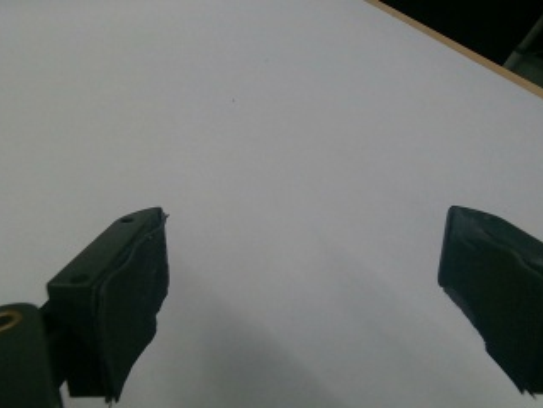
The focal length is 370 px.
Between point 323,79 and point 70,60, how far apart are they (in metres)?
0.164

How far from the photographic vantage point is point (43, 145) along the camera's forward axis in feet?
0.542

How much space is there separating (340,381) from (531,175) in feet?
0.684

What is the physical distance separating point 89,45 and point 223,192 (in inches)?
5.55

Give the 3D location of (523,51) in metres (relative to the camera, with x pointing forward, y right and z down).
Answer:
(1.374, 0.948, -0.572)

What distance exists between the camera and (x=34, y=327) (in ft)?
0.185

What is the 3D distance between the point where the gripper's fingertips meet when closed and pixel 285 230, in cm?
5.4

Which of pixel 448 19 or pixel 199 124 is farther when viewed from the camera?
pixel 448 19

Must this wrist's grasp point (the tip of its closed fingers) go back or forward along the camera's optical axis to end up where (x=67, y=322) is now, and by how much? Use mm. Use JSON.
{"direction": "back", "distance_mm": 51}

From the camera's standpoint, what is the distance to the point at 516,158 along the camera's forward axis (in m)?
0.256

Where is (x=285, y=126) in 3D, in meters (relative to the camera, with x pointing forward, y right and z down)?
(0.218, 0.009, -0.046)

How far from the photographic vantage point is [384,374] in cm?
13.2

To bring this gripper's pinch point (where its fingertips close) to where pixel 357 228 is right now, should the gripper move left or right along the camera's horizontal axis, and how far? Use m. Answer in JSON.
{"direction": "right", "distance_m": 0.032}

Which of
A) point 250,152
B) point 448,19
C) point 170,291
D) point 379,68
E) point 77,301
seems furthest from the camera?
point 448,19

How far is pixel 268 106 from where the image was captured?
8.98 inches

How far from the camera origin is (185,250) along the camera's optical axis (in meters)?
0.147

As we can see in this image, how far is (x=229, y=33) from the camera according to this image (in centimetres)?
28.2

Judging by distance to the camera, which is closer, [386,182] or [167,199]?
[167,199]

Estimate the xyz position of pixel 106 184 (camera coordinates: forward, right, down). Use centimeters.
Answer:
(15.9, -7.1, -0.8)

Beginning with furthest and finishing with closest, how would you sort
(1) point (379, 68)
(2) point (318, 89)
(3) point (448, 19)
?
(3) point (448, 19) → (1) point (379, 68) → (2) point (318, 89)

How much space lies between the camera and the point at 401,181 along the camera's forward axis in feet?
0.686

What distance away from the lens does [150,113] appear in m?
0.198

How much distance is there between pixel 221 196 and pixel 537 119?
29.1cm

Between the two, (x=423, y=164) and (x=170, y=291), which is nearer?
(x=170, y=291)

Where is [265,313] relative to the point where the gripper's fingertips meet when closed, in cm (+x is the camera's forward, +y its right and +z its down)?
(2.4, -1.1, 3.4)

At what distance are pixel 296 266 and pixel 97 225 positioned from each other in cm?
8.1

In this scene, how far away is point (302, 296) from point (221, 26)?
0.754 feet
